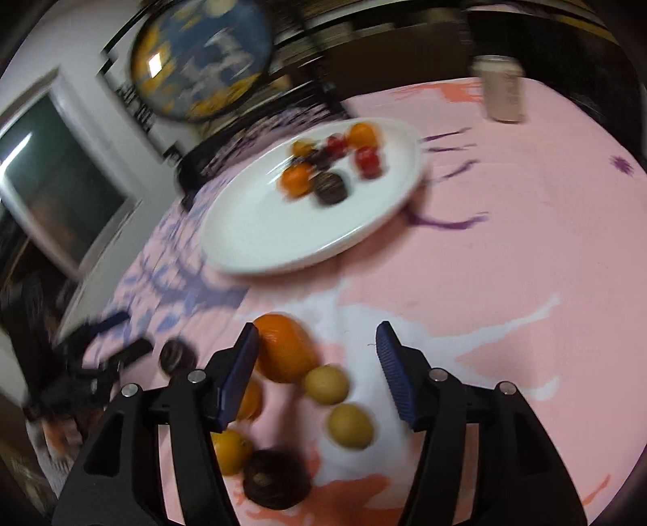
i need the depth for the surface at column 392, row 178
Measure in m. ~0.222 metres
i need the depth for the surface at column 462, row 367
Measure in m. ~0.109 metres
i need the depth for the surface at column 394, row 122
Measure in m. ~0.245 metres
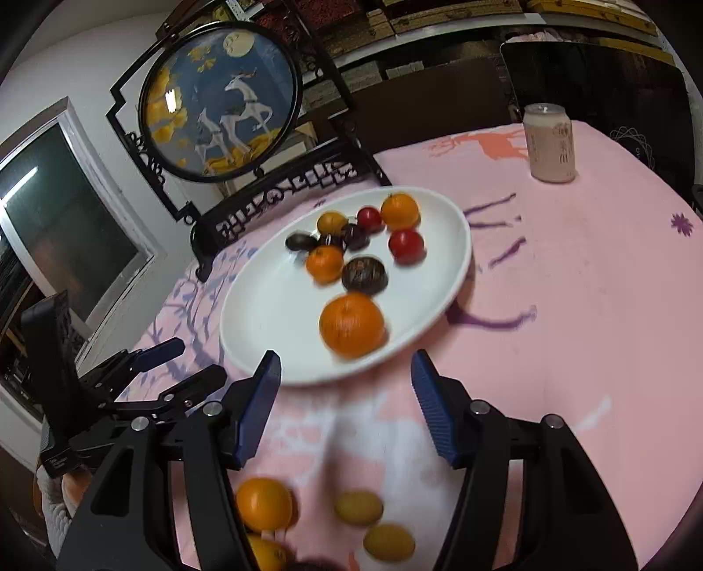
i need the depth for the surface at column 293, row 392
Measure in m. ~0.200 metres
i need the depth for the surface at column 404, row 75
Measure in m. ~0.782 metres
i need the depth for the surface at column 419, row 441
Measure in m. ~0.136 metres
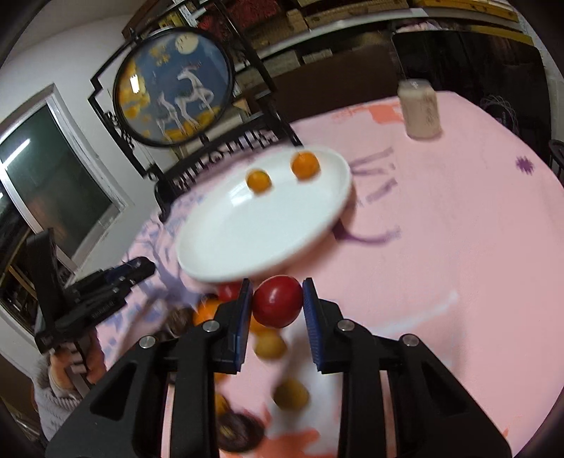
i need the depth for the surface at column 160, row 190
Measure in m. ~0.502 metres
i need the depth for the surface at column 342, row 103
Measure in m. ~0.924 metres
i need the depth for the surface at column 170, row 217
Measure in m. ~0.496 metres
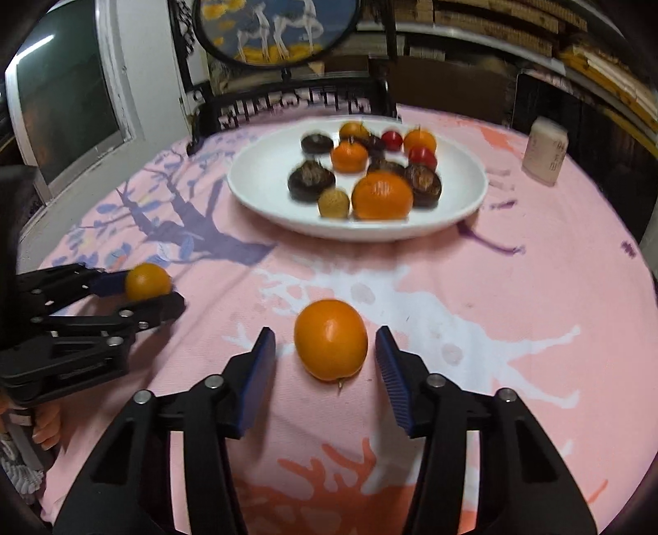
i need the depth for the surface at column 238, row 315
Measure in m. ~0.152 metres
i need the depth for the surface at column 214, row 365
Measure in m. ~0.128 metres
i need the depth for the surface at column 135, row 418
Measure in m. ~0.051 metres
